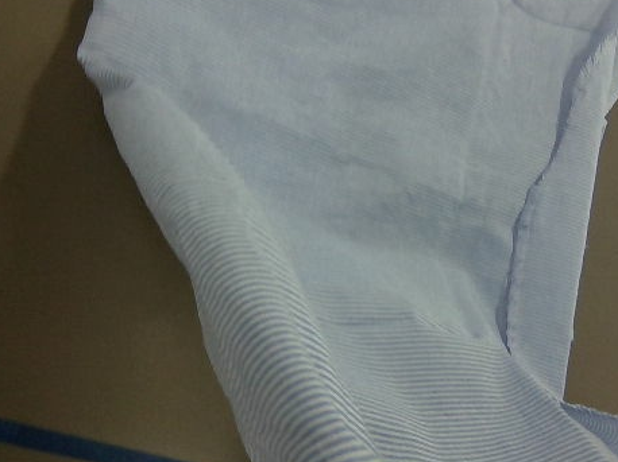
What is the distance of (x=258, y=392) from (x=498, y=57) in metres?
0.291

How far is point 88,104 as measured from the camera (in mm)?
296

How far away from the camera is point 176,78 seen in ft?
0.982

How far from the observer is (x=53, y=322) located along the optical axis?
298 millimetres

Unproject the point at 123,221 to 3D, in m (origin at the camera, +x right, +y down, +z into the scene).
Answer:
(-0.090, -0.005, 0.307)

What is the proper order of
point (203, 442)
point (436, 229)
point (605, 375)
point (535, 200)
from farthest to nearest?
point (605, 375), point (535, 200), point (436, 229), point (203, 442)

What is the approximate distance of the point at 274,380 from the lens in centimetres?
18.9

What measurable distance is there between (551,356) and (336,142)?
0.679ft

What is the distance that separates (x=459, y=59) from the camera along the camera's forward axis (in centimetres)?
37.7

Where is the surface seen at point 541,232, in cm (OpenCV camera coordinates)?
(15.5, 0.1, 41.3)

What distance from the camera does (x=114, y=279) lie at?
30.8 centimetres

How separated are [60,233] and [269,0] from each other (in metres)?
0.157

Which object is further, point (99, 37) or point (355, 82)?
point (355, 82)

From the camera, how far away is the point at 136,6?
11.65 inches

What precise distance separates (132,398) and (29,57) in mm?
169

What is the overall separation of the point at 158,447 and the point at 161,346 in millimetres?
51

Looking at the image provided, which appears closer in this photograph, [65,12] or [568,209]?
[65,12]

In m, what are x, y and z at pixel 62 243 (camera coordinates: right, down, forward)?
(-0.114, 0.005, 0.297)

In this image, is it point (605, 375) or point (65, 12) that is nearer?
point (65, 12)

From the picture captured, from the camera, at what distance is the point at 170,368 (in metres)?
0.324

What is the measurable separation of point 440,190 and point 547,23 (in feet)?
0.482

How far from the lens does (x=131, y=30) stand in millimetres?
294

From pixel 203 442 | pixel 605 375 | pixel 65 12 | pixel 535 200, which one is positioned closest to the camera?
pixel 65 12
